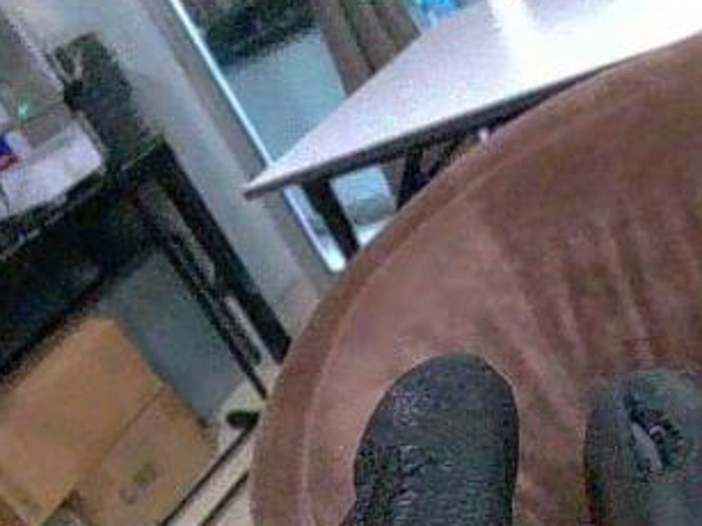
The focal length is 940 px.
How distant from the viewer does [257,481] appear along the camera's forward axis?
814 mm

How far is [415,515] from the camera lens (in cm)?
6.9

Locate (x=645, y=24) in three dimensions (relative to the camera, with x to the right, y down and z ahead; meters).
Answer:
(0.312, -0.252, 0.973)

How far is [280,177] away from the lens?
3.892 feet

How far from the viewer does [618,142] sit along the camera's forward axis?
0.796 metres

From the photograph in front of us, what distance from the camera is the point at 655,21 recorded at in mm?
962

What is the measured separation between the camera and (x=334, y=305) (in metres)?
0.864

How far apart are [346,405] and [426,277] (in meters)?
0.137

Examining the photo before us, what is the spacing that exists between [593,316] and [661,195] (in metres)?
0.120

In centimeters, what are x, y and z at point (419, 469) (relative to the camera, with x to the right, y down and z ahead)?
(0.6, 1.7, 7.5)

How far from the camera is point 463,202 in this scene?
33.95 inches

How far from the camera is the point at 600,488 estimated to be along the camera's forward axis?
0.079m

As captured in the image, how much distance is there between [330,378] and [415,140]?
1.177ft

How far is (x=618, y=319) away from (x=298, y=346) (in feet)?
0.955

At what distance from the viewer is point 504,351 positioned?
0.821 metres

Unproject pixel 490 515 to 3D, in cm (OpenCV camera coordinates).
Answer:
(1.1, 2.0, 7.1)
